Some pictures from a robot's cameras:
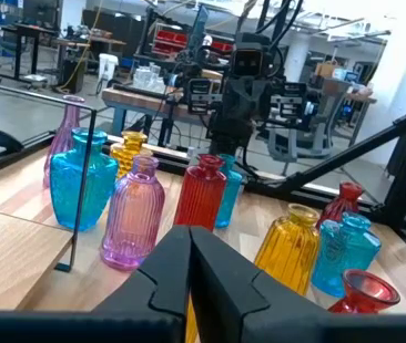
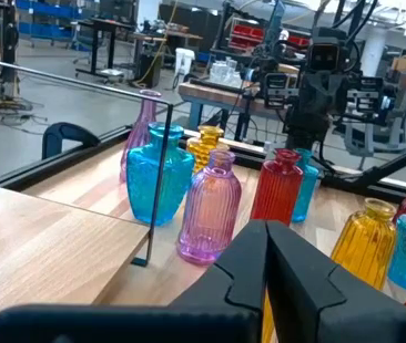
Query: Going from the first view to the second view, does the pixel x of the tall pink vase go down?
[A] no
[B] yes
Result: A
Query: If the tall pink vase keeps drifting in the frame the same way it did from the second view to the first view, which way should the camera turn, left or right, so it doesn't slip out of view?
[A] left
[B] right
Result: A
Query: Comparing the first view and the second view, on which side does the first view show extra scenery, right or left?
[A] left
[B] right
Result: B
